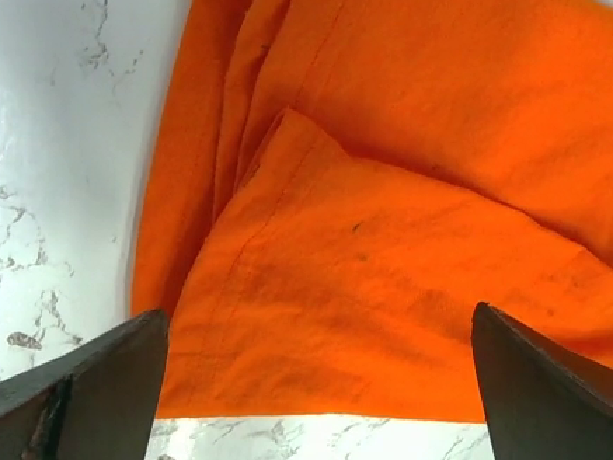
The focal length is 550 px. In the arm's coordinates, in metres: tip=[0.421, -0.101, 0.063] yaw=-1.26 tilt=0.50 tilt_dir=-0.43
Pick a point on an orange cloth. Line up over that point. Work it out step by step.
Orange cloth: pixel (414, 133)
Spot straight below the gripper: (275, 249)
Offset right in the image ≈ 0.051 m
Offset up in the image ≈ 0.033 m
Image right, in the arm's axes = (cos(yaw), sin(yaw)) = (cos(-1.26), sin(-1.26)) = (0.306, -0.952)
Image up, in the arm's axes = (-sin(yaw), cos(yaw)) = (0.952, 0.306)
Move = offset right × image right + offset up × image up = 0.051 × (0.306, -0.952) + 0.033 × (0.952, 0.306) = (0.047, -0.038) m
Target = tip + move = (0.421, -0.101) + (0.047, -0.038) = (0.468, -0.139) m
Length of the move = √(0.047² + (-0.038)²) = 0.060 m
Lined up to begin with (within 0.02 m)? 0.060 ≥ 0.02, so no
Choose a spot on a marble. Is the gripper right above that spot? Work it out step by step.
Marble: pixel (24, 31)
Spot straight below the gripper: (275, 249)
Offset right in the image ≈ -0.059 m
Offset up in the image ≈ 0.071 m
Image right, in the arm's axes = (cos(yaw), sin(yaw)) = (cos(-1.26), sin(-1.26)) = (0.306, -0.952)
Image up, in the arm's axes = (-sin(yaw), cos(yaw)) = (0.952, 0.306)
Move = offset right × image right + offset up × image up = -0.059 × (0.306, -0.952) + 0.071 × (0.952, 0.306) = (0.050, 0.078) m
Target = tip + move = (0.421, -0.101) + (0.050, 0.078) = (0.471, -0.023) m
Length of the move = √(0.050² + 0.078²) = 0.093 m
Lined up (within 0.02 m)? 0.093 ≥ 0.02, so no
